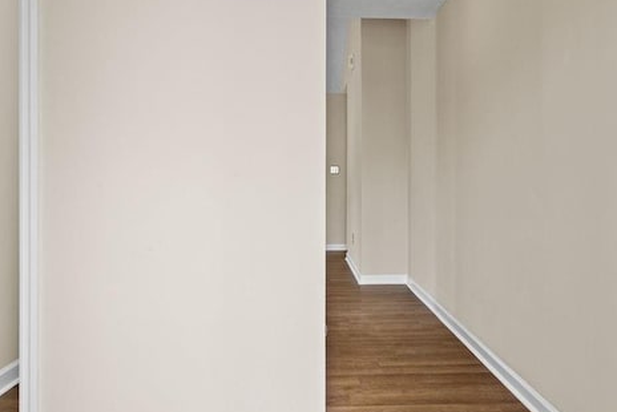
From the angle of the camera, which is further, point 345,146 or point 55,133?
point 345,146

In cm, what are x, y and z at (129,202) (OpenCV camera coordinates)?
(-52, -1, 147)

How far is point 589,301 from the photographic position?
1.89m

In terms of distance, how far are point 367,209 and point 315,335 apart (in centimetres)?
365

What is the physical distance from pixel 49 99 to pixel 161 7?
0.41 metres

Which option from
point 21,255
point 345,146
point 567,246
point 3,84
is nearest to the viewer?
point 21,255

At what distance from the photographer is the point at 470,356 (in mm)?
3072

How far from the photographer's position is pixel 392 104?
5058 mm

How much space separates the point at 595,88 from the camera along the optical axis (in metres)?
1.81

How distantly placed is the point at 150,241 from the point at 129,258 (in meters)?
0.08

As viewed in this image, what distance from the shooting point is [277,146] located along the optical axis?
1.48 metres

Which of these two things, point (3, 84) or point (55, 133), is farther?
point (3, 84)

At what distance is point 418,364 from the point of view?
2.94 m

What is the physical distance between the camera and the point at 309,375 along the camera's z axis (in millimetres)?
1510

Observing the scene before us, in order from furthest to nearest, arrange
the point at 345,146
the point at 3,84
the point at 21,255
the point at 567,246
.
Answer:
the point at 345,146, the point at 3,84, the point at 567,246, the point at 21,255

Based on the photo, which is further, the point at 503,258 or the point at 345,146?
the point at 345,146

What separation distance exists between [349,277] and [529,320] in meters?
3.35

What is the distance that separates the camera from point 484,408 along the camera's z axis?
7.76ft

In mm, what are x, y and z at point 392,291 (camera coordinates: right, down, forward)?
(816, 821, 4819)

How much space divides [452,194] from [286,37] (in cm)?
253

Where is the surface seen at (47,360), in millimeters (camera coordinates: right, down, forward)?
(-741, 439, 1477)

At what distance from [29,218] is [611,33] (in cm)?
198

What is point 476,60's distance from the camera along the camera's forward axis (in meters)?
3.08
